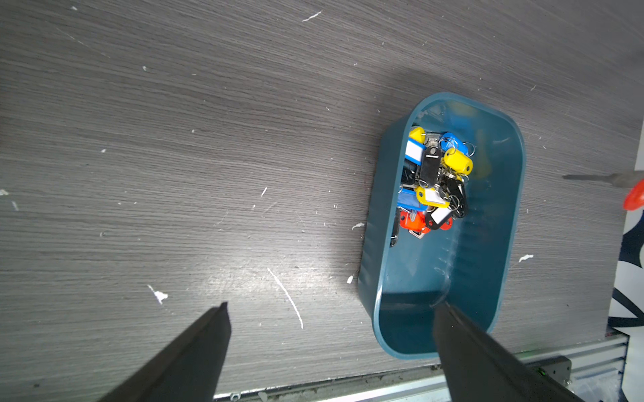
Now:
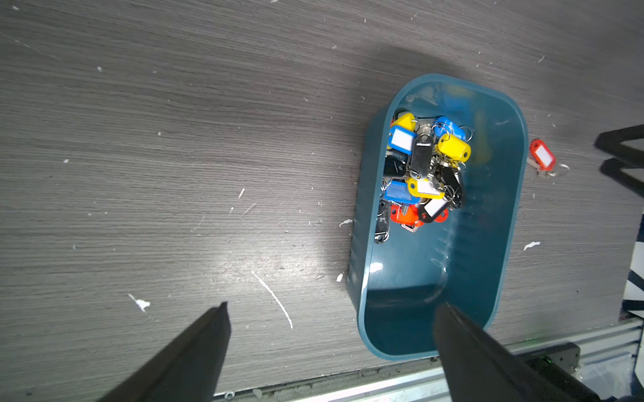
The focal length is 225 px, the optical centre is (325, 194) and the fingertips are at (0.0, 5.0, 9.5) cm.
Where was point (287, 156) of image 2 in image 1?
[308, 159]
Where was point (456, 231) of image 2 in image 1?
[459, 239]
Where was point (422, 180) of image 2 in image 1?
[430, 189]
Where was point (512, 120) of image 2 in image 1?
[511, 138]
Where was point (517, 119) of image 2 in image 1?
[516, 137]
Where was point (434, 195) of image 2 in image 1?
[440, 204]
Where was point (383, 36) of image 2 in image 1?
[398, 58]
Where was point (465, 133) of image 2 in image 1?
[467, 149]
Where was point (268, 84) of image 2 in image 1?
[295, 93]
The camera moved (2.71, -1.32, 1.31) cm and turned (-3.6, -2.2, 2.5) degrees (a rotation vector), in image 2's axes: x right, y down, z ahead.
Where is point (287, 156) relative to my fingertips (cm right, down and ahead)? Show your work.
Same point in image 1: (308, 159)
Lens distortion: small
Without the rotation = (308, 159) rotated by (3.6, 2.2, -2.5) degrees = (315, 145)
Parallax in x = 315 − 287 = 28 px
Pixels from centre = 315 − 325 = -10 px
Depth = (focal length × move right − pixels from centre × move ahead) / parallax = (225 × 2.71 − (-10) × 1.31) / 28 = (609.75 − (-13.1)) / 28 = 622.85 / 28 = 22.2 cm
Right of the camera ≈ -3.8 cm
Down from the camera ≈ -3.6 cm
Offset = (right, down, depth) − fingertips = (-3.8, -3.6, 22.2) − (0.0, 5.0, 9.5) = (-3.8, -8.6, 12.7) cm
Between the fingers? no
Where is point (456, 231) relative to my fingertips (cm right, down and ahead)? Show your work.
Same point in image 1: (459, 239)
Lens distortion: small
Without the rotation = (459, 239) rotated by (3.6, 2.2, -2.5) degrees = (471, 219)
Parallax in x = 471 − 456 = 15 px
Pixels from centre = 471 − 325 = 146 px
Depth = (focal length × move right − pixels from centre × move ahead) / parallax = (225 × 2.71 − 146 × 1.31) / 15 = (609.75 − 191.26) / 15 = 418.49 / 15 = 27.9 cm
Right of the camera ≈ 16.2 cm
Down from the camera ≈ 4.2 cm
Offset = (right, down, depth) − fingertips = (16.2, 4.2, 27.9) − (0.0, 5.0, 9.5) = (16.2, -0.8, 18.4) cm
Between the fingers? no
